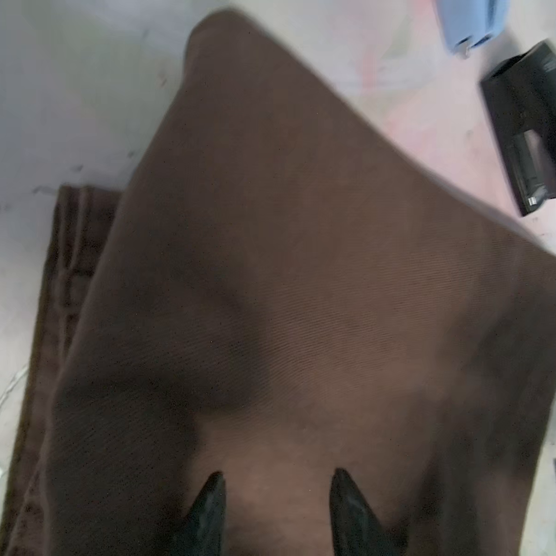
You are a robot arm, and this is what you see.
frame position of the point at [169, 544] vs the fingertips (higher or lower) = lower
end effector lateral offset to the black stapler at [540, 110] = 16.6 centimetres right
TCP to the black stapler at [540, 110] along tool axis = 15.8 centimetres
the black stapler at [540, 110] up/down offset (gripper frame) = 10.0 centimetres up
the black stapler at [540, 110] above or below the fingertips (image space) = above
